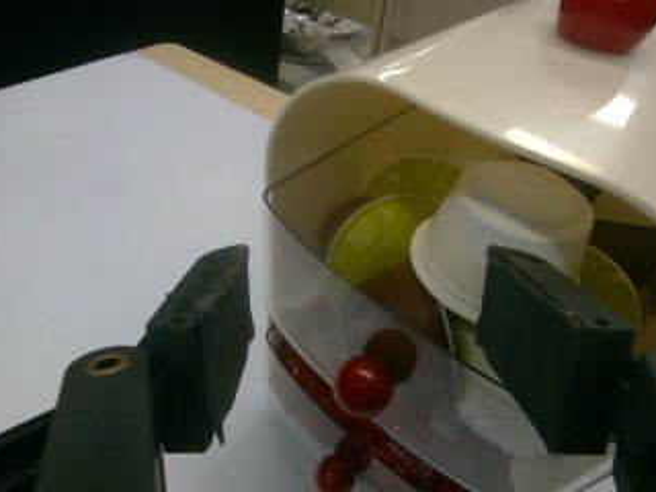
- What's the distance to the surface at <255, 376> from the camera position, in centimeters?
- 27.4 centimeters, roughly.
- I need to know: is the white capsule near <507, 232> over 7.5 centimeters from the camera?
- Yes
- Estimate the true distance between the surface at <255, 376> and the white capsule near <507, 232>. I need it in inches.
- ~8.3 inches
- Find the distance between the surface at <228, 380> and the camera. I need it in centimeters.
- The depth is 8.4 centimeters.
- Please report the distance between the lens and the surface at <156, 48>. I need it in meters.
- The depth is 0.604 meters.
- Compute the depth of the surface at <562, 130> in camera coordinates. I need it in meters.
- The surface at <562, 130> sits about 0.095 meters away.
